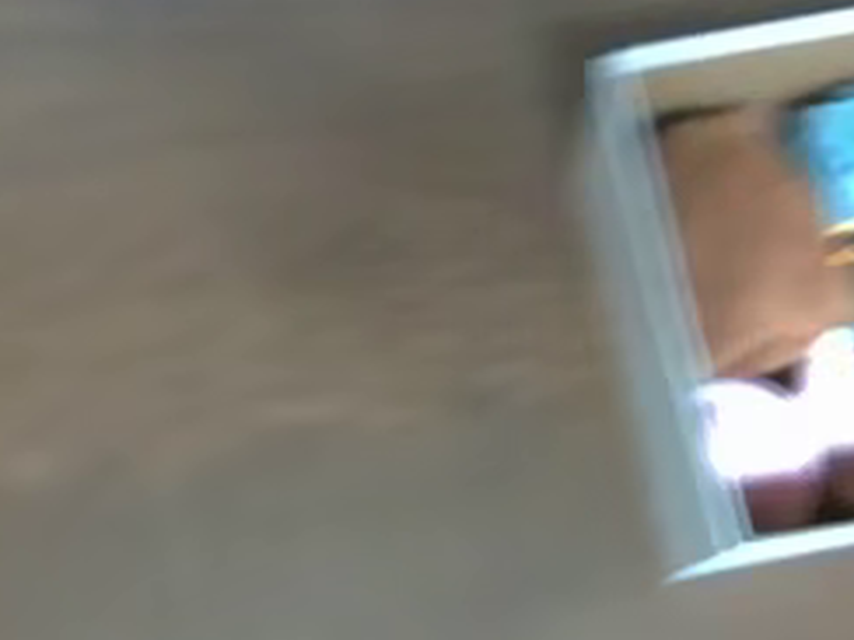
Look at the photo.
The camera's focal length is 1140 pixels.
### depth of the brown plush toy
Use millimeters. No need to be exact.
About 422 millimetres

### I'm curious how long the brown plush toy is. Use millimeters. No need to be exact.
About 101 millimetres

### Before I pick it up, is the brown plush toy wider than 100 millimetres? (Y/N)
N

